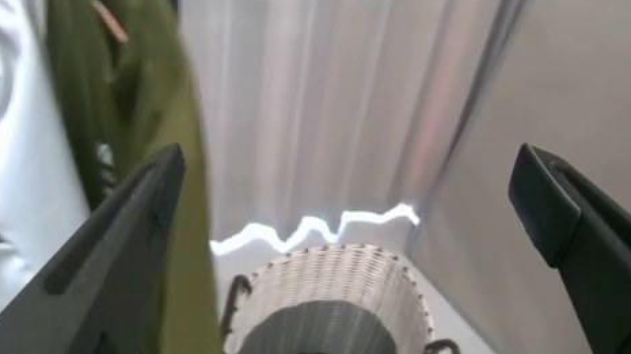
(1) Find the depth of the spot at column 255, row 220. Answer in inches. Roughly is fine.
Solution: approx. 60 in
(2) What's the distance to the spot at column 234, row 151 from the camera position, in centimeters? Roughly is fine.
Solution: approx. 130 cm
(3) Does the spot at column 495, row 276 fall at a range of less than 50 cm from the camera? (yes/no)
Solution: no
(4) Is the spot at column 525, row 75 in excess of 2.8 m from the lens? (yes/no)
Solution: no
